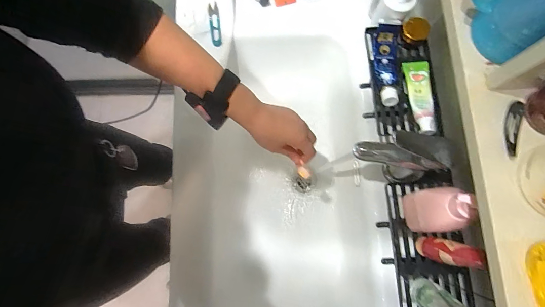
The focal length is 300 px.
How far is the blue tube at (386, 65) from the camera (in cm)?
52.7
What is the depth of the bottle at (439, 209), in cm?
41.0
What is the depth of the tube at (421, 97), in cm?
51.3
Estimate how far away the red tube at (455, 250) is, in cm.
40.1
